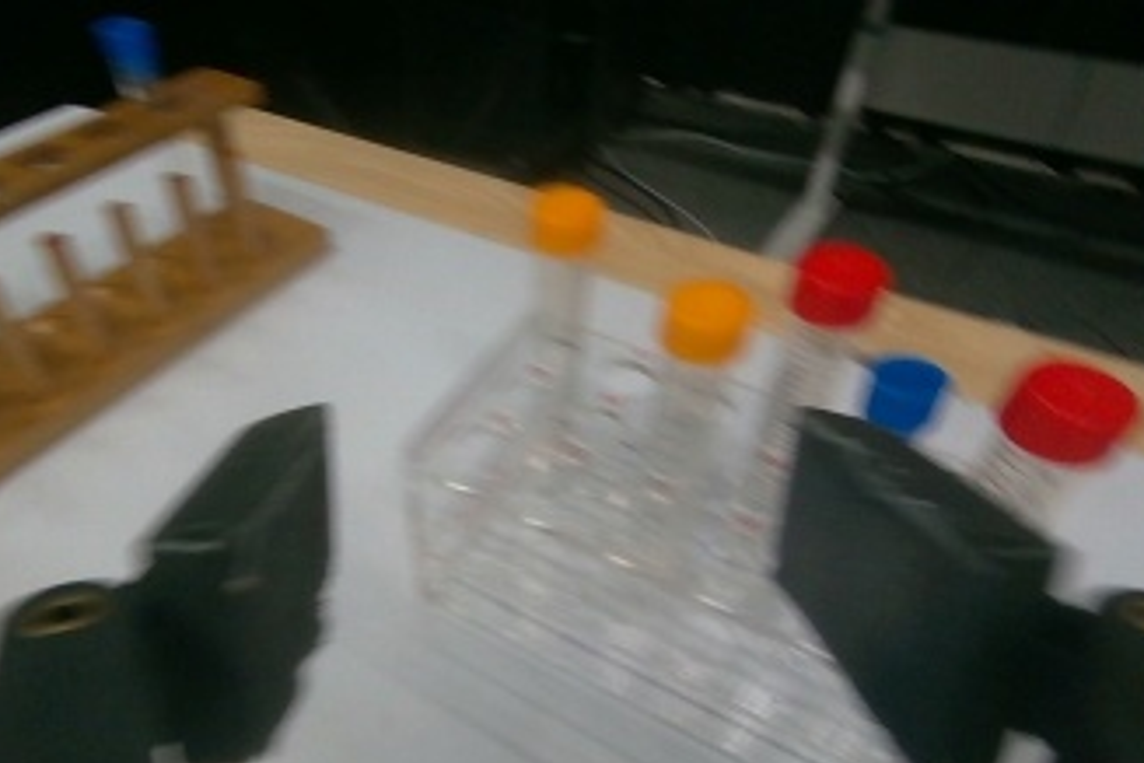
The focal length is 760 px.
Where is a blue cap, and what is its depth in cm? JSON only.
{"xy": [907, 383], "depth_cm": 16.0}
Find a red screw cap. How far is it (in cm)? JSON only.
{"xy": [1072, 411], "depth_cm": 14.0}
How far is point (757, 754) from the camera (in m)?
0.220
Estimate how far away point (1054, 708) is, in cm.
6.3
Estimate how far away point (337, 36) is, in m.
1.499
